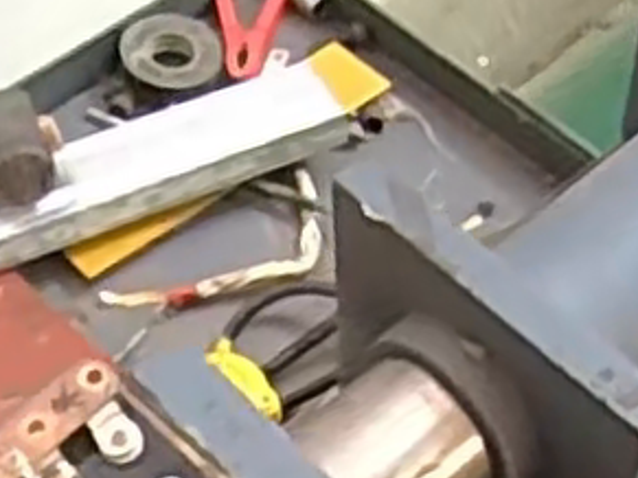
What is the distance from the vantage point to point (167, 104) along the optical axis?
108.4 cm

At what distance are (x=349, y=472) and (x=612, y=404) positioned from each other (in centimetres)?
12.1

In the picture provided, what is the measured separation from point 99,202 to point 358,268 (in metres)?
0.316

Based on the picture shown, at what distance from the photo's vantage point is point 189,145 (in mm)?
1025

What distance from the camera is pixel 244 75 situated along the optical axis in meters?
1.090

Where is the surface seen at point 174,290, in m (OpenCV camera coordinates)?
(-0.098, 0.035, 0.974)

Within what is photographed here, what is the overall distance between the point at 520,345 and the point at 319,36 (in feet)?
1.764

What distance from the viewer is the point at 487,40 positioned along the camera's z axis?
2.011m

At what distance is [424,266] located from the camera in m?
0.662

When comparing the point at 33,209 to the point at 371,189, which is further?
the point at 33,209

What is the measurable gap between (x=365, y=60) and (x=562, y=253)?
438mm

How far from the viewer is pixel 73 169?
1.025 meters

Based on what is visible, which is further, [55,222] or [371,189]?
[55,222]

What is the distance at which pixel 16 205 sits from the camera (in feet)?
3.177

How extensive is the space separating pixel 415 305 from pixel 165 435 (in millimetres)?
164

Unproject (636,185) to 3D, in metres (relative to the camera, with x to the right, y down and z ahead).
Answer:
(0.163, -0.028, 0.724)

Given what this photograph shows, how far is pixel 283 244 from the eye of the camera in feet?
3.371

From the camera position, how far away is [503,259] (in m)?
0.669

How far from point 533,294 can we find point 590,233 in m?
0.062

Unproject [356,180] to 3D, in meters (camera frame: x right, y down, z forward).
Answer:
(0.018, -0.028, 0.682)
